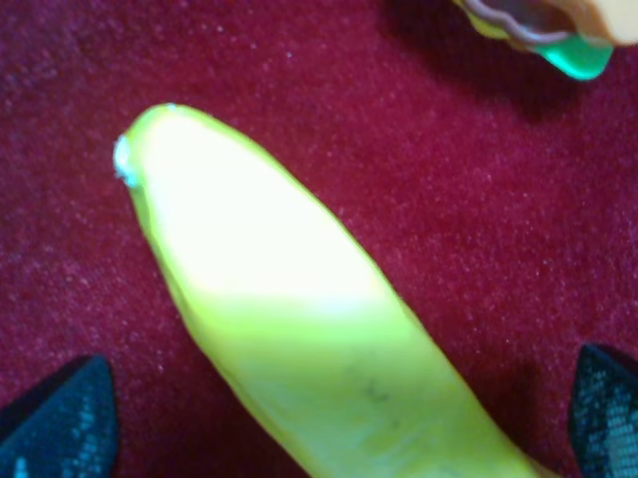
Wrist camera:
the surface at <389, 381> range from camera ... 10 centimeters
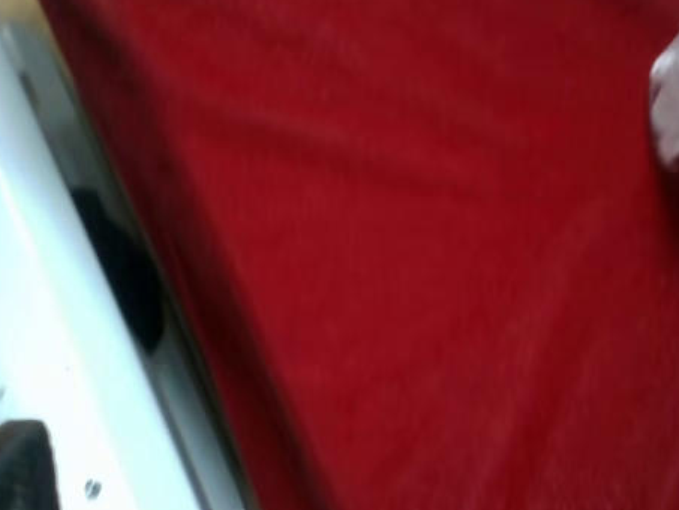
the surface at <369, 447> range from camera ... 32 centimeters
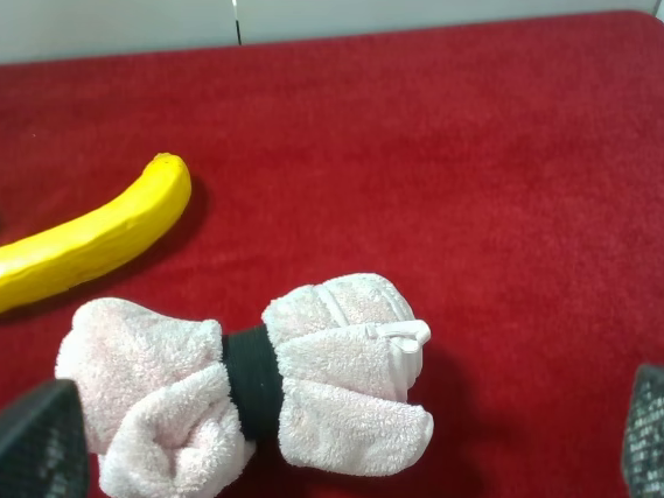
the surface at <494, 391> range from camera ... 42 centimeters
